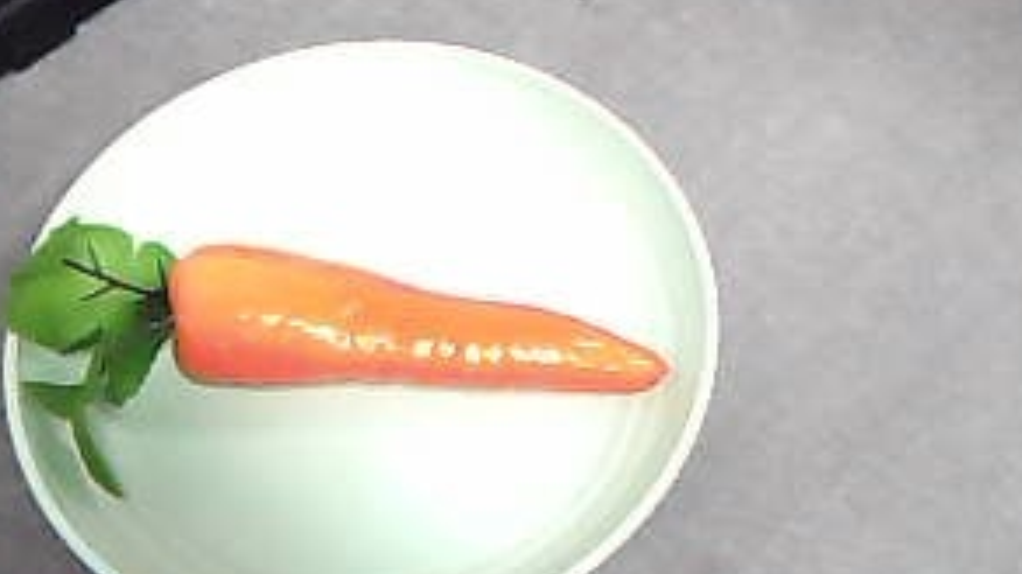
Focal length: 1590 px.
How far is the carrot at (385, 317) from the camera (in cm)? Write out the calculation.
Physical span ≈ 11.7 cm
Endpoints: (172, 313), (588, 322)
Span in pixels = √((588 − 172)² + (322 − 313)²) = 416 px
Depth = focal length × physical span ÷ span in pixels = 1590 × 11.7 ÷ 416 = 44.7 cm
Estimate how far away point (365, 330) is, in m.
0.45
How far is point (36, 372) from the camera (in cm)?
44.5
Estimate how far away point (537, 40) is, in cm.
53.5
